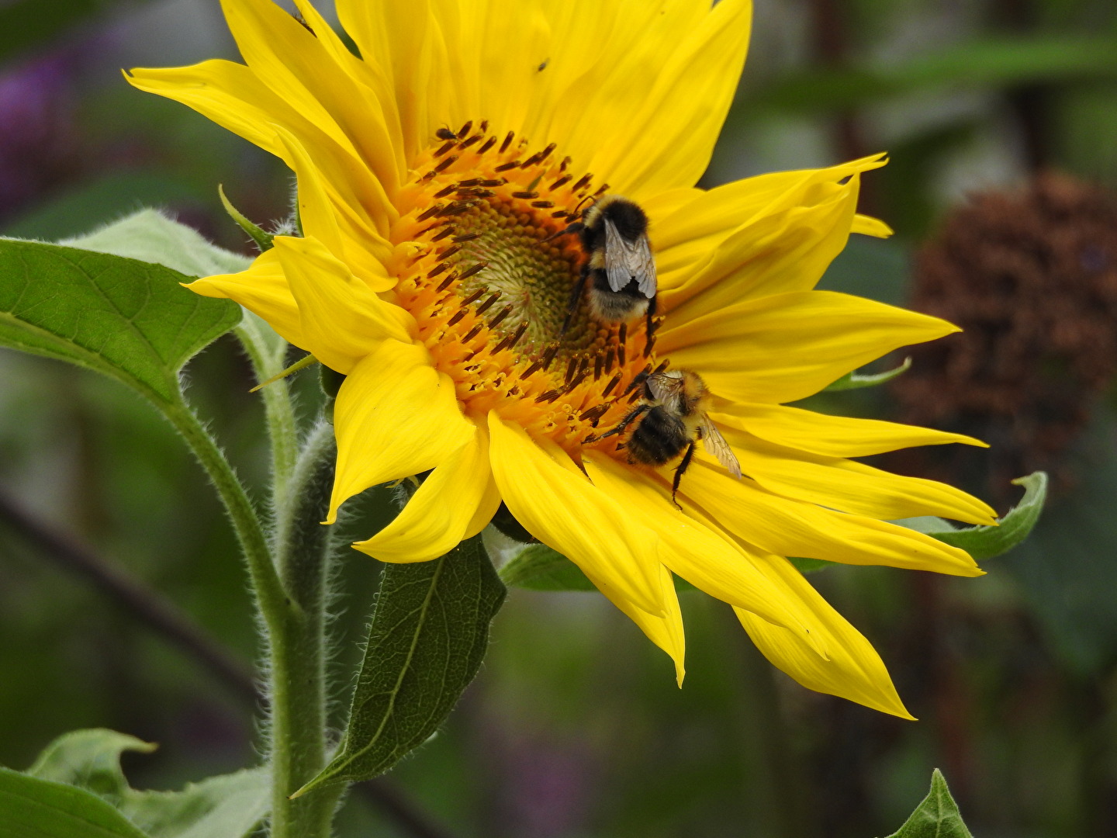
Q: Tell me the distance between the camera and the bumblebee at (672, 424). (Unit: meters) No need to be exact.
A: 0.24 metres
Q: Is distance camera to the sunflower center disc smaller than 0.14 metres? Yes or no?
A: no
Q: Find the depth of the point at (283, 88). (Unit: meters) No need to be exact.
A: 0.23 metres
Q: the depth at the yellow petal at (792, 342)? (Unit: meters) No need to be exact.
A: 0.26 metres
